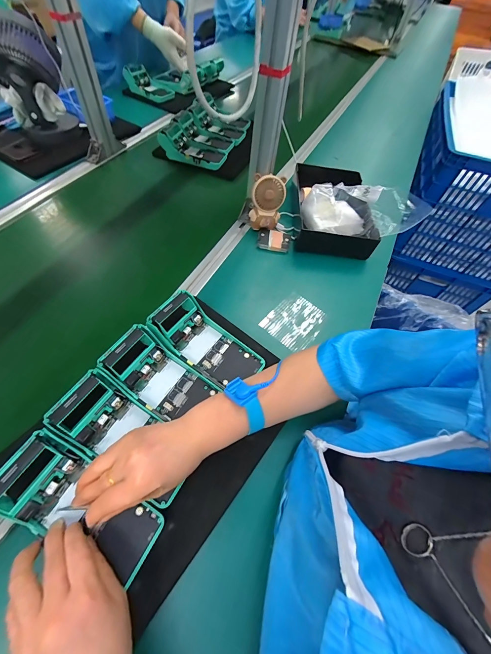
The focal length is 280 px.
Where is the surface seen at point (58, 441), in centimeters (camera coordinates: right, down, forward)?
(-21.1, 12.8, 31.3)

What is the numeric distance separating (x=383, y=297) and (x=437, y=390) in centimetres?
54.7

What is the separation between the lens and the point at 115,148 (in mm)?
718

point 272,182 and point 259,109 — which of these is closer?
point 259,109

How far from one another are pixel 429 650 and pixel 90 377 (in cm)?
34.8

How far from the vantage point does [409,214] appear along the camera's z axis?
0.53 m

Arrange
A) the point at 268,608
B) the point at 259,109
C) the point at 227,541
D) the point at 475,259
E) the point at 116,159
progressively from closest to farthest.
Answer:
1. the point at 268,608
2. the point at 227,541
3. the point at 259,109
4. the point at 116,159
5. the point at 475,259

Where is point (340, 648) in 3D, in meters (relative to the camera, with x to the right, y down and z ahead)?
(0.048, 0.163, 0.152)

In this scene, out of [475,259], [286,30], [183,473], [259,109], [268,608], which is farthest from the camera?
[475,259]

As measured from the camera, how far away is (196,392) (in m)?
0.39

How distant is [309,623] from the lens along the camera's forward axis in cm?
20.2

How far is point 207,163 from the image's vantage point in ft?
2.33

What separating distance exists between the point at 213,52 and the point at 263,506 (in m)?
2.57

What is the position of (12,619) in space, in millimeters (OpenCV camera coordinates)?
(-194, 243, 238)

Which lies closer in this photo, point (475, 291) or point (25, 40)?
point (25, 40)

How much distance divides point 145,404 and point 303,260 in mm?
405

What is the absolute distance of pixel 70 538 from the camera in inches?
10.70

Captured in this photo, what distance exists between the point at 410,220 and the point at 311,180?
0.829ft

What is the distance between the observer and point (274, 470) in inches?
16.00

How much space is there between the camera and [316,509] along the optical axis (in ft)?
0.81

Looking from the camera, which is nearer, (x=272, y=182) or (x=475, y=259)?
(x=272, y=182)

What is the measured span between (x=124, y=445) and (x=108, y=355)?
0.11 metres

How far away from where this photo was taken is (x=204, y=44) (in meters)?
1.82
